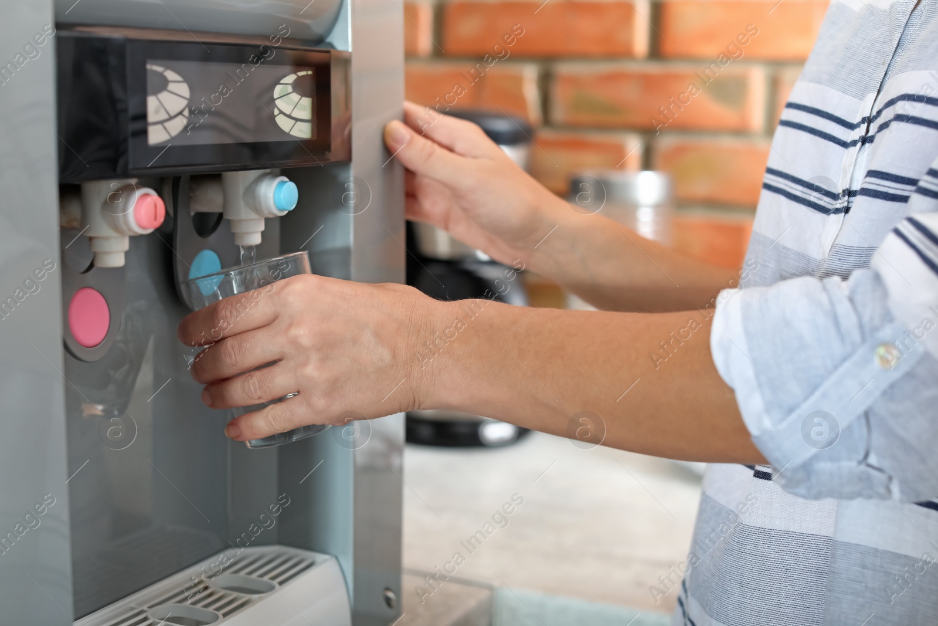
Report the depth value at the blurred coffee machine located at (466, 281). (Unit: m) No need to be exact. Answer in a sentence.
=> The depth of the blurred coffee machine located at (466, 281) is 1.51 metres.
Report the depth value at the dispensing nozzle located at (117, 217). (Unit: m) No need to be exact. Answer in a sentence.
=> The depth of the dispensing nozzle located at (117, 217) is 0.78 metres.
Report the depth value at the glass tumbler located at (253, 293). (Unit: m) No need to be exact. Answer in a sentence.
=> The depth of the glass tumbler located at (253, 293) is 0.83 metres.
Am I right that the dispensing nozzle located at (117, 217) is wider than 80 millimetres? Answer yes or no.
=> No.
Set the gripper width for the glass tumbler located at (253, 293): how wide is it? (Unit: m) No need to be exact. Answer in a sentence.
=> From the image, the width of the glass tumbler located at (253, 293) is estimated at 0.08 metres.
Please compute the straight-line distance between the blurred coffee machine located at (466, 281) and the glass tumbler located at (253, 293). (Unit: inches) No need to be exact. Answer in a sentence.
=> The distance of the blurred coffee machine located at (466, 281) from the glass tumbler located at (253, 293) is about 27 inches.
